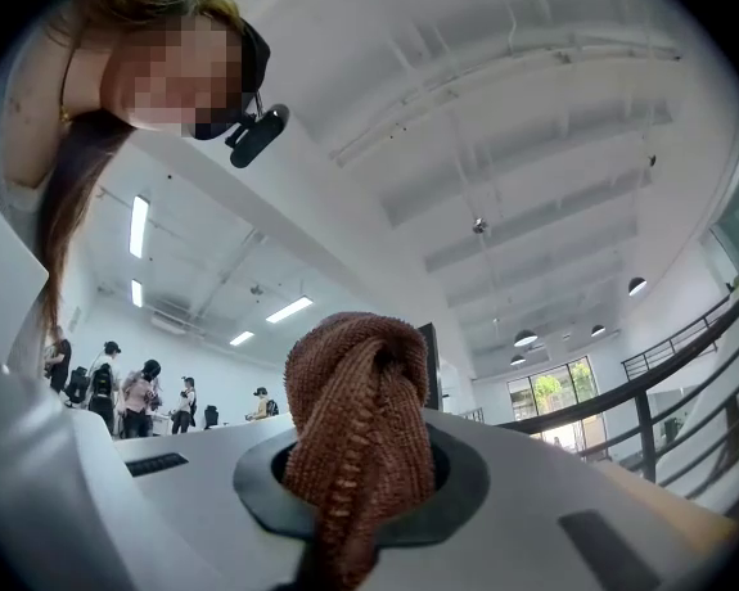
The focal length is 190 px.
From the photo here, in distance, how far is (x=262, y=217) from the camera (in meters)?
1.07

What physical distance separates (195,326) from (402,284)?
591.0 cm

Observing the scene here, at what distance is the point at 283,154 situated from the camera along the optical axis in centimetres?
124.9

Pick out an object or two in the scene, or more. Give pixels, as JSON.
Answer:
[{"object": "cloth", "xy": [360, 411]}]

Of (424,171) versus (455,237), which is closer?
(424,171)

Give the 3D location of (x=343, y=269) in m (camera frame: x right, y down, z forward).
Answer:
(-0.200, -0.207, 1.510)

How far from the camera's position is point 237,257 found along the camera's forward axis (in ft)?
10.18

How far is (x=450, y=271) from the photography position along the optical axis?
149.98 inches

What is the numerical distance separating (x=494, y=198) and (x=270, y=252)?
3.73 meters

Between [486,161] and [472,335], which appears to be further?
[472,335]

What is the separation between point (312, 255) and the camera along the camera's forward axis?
1.36 meters

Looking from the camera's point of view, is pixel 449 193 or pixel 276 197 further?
pixel 449 193

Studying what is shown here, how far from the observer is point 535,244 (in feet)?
10.18

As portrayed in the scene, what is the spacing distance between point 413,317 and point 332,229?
144.9 centimetres

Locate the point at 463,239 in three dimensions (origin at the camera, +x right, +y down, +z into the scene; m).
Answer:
(1.665, -1.006, 3.243)

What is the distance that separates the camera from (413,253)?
11.170ft

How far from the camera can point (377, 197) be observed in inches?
99.34

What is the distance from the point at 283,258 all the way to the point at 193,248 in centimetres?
173.0
